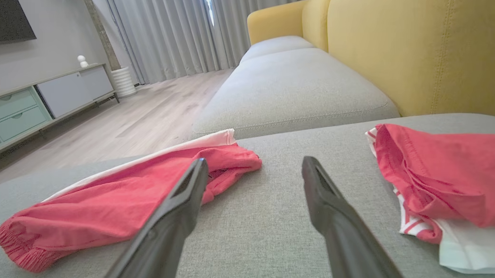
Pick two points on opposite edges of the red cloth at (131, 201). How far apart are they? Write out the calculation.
Real span: about 28.3 cm
Edges: (5, 250), (254, 154)
Span in the image = sqrt((254 - 5)^2 + (250 - 154)^2) = 267 px
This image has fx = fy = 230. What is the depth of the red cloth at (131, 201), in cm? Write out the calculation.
Depth = focal length * real span / span in the image = 230 * 28.3 / 267 = 24.4 cm
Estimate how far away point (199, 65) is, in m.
3.648
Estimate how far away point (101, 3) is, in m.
3.164
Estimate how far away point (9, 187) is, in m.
0.466
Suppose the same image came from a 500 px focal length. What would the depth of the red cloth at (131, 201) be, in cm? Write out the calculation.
Depth = focal length * real span / span in the image = 500 * 28.3 / 267 = 53.0 cm
